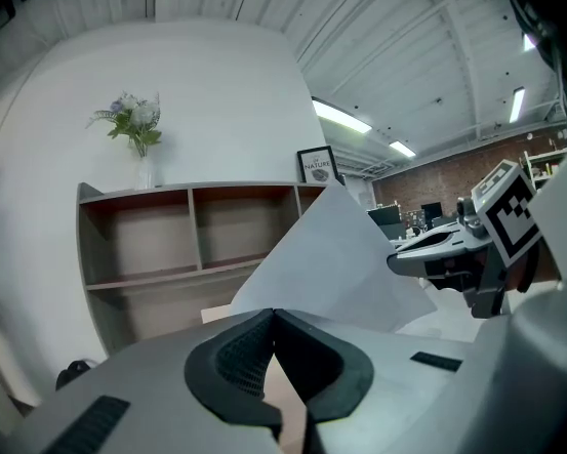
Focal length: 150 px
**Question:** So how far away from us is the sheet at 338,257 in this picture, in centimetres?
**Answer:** 17.5 cm

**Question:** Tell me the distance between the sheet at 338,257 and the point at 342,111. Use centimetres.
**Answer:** 237.0 cm

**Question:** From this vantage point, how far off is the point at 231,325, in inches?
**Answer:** 3.0 in

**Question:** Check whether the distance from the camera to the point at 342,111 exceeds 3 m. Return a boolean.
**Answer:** false

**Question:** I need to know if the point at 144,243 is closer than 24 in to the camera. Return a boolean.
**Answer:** true

